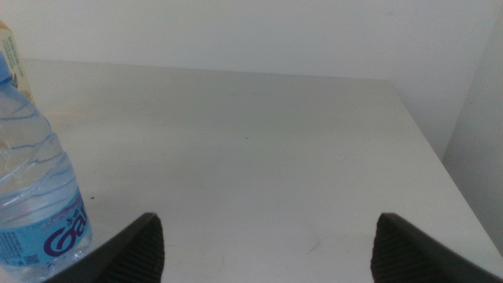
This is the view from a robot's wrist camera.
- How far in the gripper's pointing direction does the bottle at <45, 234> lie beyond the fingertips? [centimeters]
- Roughly 9.6 cm ahead of the tips.
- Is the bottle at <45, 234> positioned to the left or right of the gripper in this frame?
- Pretty sure it's left.
